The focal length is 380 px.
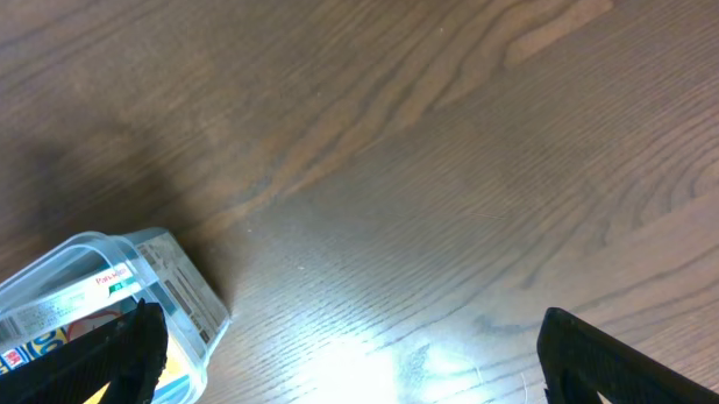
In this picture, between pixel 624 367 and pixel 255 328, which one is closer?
pixel 624 367

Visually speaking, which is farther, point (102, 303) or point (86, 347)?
point (102, 303)

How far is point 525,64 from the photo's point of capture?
318 millimetres

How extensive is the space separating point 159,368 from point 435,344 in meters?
0.292

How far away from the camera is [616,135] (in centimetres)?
32.6

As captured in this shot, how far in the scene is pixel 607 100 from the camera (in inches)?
12.71

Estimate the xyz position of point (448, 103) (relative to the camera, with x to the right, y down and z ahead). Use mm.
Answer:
(75, -84, 320)

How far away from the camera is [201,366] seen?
26.6 cm

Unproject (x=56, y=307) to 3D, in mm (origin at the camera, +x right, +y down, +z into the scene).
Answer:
(-209, 73, 254)

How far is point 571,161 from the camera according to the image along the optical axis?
32.8 cm

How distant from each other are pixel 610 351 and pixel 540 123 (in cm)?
28.9

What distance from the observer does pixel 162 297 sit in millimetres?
267

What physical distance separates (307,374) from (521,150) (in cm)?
27.7

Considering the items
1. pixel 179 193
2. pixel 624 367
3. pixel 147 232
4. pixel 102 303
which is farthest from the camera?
pixel 179 193

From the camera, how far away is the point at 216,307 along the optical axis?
1.075 ft

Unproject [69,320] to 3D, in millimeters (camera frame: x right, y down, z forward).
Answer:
(-202, 82, 256)

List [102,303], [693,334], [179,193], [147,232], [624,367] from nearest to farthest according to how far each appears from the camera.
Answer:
[624,367]
[102,303]
[147,232]
[179,193]
[693,334]

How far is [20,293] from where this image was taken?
252 millimetres

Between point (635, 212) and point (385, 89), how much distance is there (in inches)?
9.65

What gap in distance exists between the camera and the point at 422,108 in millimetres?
321

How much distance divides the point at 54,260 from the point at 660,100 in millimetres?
484

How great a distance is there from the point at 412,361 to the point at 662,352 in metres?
0.230
